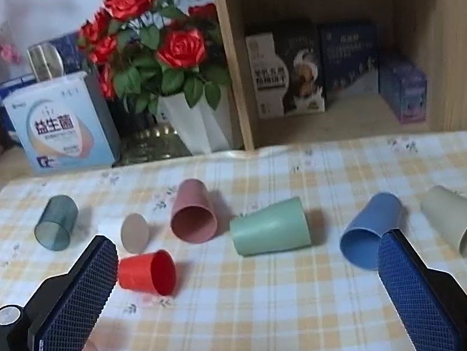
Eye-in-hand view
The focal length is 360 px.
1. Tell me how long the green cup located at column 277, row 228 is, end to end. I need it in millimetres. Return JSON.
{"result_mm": 103}
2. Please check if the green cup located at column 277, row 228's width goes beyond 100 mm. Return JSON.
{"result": false}
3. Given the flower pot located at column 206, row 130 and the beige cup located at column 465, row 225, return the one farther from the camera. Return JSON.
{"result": "flower pot"}
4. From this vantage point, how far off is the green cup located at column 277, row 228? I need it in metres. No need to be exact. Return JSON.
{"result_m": 0.47}
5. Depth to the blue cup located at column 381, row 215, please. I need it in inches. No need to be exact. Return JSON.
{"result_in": 17}
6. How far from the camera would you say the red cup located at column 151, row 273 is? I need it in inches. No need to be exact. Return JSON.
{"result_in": 17}
